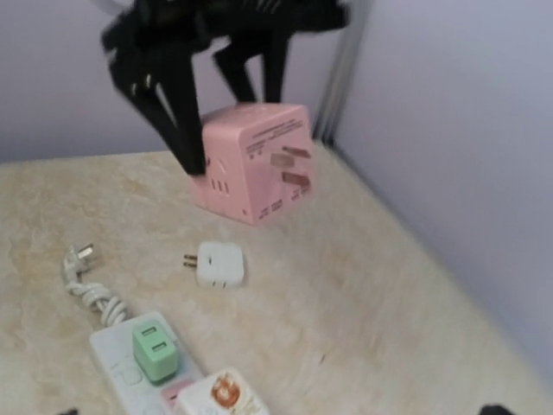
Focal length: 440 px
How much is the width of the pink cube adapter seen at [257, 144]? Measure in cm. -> About 6.5 cm, judging by the image.
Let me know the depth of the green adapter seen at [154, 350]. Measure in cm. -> 34.9 cm from the camera.
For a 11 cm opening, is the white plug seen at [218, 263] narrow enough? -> Yes.
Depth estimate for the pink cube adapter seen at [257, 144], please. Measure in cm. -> Around 23.8 cm.
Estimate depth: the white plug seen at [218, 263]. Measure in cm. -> I'd say 53.2 cm.
